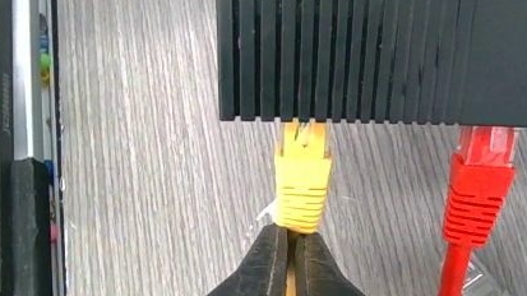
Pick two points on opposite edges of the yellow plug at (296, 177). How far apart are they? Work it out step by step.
True size ~ 1.2 cm
Edges: (276, 177), (328, 177)
Size in pixels = 328 - 276 = 52 px
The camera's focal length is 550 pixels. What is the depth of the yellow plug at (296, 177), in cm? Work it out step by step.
Distance from the camera = focal length * true size / size in pixels = 550 * 1.2 / 52 = 12.7 cm
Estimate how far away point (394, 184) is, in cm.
22.4
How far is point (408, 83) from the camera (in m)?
0.110
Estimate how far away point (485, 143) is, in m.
0.124
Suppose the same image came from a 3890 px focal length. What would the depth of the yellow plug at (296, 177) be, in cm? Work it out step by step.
Distance from the camera = focal length * true size / size in pixels = 3890 * 1.2 / 52 = 89.8 cm
